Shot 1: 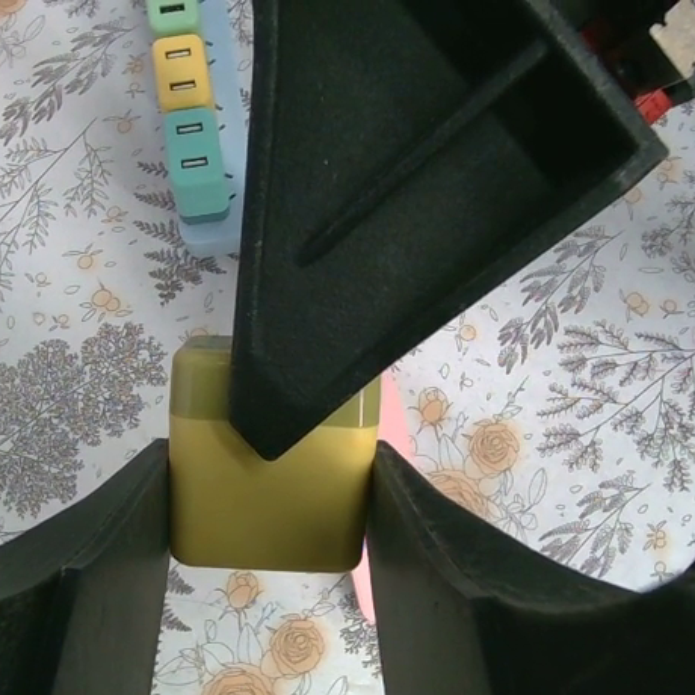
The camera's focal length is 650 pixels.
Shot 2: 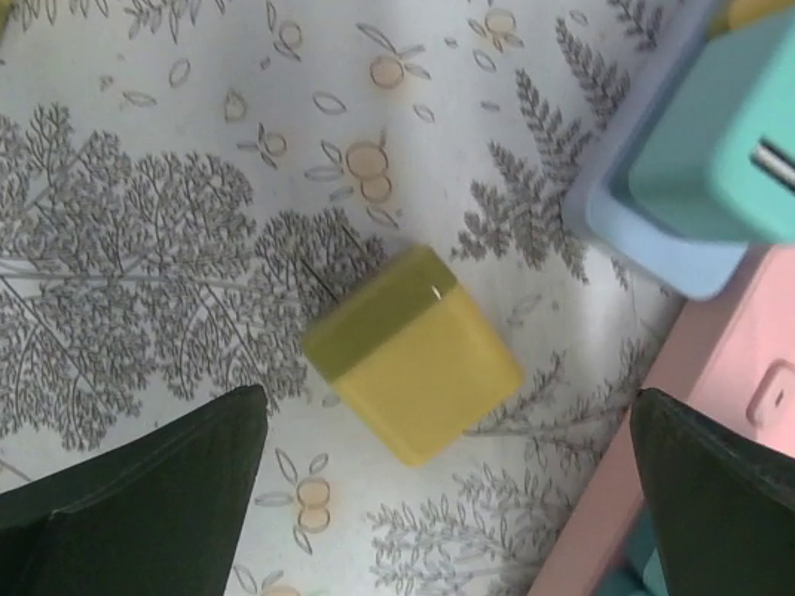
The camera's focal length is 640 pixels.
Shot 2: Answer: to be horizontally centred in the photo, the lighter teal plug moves left.
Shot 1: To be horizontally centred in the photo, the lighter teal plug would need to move right.
